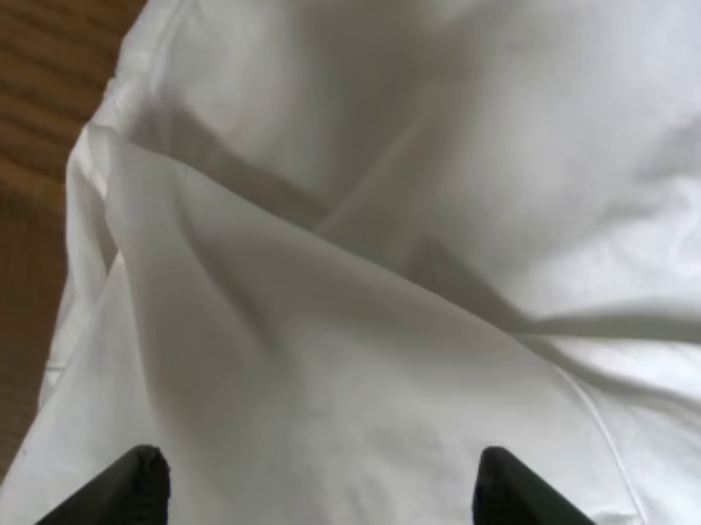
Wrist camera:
In this image, the depth of the spot at [372, 379] is roughly 7.7 inches.
The estimated distance from the spot at [534, 399] to the spot at [441, 315] is 1.7 inches.
The depth of the spot at [441, 315] is 8.0 inches.
The actual distance between the spot at [114, 414] and the spot at [673, 298] is close to 7.6 inches.
In this photo, of the spot at [114, 414] and the spot at [673, 298], the one closer to the camera is the spot at [114, 414].
Measured from the camera, the spot at [534, 399] is 8.1 inches away.
